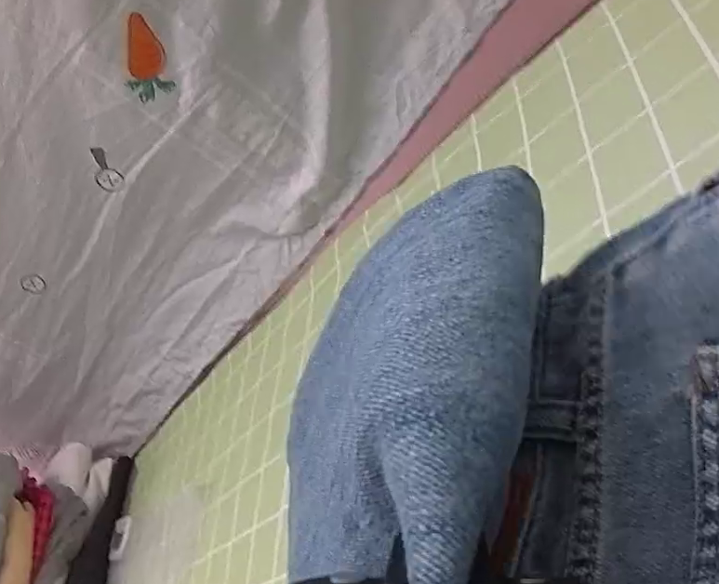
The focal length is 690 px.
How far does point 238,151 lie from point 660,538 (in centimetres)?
44.2

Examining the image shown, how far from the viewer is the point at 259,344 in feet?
2.004

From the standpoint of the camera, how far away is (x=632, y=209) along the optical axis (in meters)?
0.272

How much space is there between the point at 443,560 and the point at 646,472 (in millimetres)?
82

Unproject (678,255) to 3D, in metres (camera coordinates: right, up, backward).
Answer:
(0.083, 0.011, -0.168)

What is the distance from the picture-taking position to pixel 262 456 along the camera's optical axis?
49.3 cm

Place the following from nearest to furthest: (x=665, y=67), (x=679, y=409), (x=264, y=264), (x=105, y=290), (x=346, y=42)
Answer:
(x=679, y=409) → (x=665, y=67) → (x=346, y=42) → (x=264, y=264) → (x=105, y=290)

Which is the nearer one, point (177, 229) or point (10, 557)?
point (177, 229)

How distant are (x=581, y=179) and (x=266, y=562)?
296mm

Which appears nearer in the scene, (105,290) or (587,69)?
(587,69)

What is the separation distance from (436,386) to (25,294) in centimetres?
67.4

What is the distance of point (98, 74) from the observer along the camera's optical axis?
1.542ft

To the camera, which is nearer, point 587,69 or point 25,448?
point 587,69

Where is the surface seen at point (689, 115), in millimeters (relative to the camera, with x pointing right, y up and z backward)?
(138, 79, -266)

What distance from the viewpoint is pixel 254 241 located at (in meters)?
0.592

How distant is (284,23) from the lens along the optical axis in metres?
0.438

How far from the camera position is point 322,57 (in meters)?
0.455

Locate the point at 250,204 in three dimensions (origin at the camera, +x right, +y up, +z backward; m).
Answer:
(-0.090, 0.073, -0.566)

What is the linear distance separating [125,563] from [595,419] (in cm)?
70.1

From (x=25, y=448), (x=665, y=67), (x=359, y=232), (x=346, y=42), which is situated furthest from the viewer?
(x=25, y=448)

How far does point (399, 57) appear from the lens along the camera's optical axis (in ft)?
1.477

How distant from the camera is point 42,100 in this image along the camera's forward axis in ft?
1.602

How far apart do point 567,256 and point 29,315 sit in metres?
0.622
